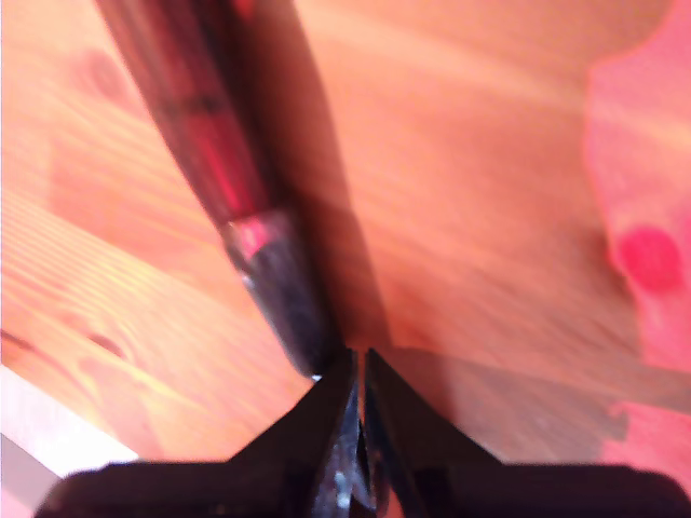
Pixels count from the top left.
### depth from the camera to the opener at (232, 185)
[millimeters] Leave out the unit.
125

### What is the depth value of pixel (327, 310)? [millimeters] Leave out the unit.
139

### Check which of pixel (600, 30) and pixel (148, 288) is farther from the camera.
pixel (148, 288)

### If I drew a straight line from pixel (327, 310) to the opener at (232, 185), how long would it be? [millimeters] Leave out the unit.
43

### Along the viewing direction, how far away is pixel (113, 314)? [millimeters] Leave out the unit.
187

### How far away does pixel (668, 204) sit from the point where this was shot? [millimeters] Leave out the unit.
108

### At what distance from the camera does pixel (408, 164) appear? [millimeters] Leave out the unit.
127

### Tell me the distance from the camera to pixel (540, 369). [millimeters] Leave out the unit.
129

